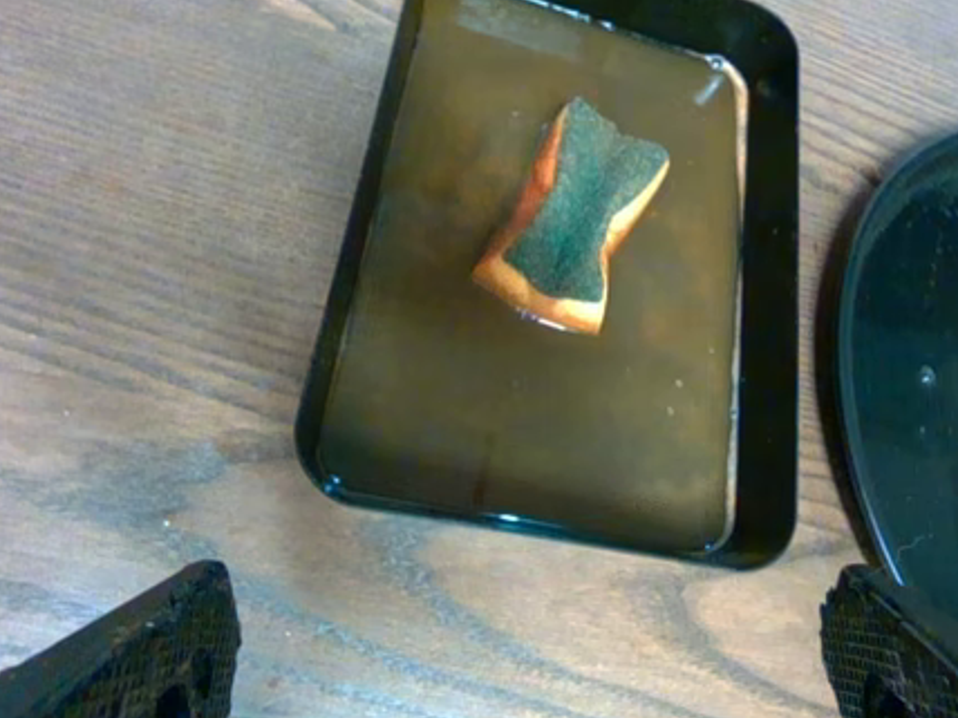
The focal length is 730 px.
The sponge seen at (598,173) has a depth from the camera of 306 mm.
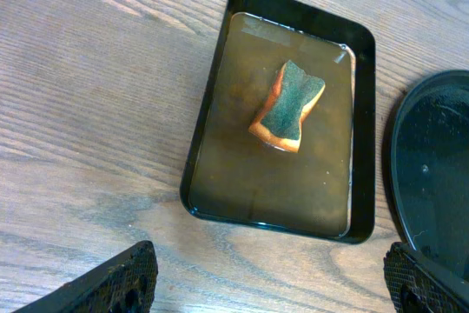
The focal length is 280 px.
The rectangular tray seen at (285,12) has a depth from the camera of 343 mm.
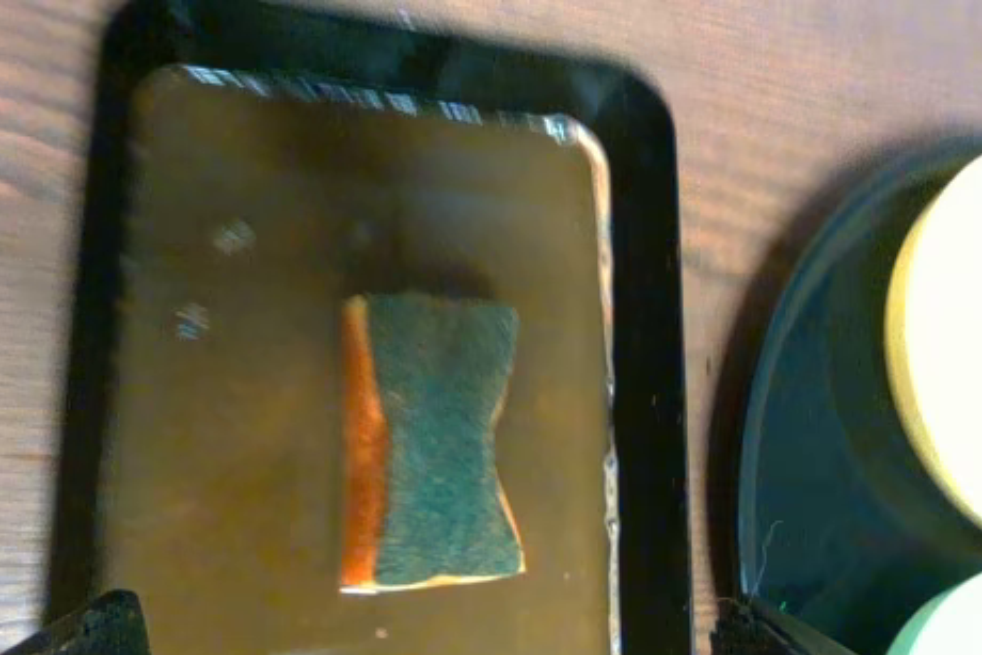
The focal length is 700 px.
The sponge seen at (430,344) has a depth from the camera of 215 mm.
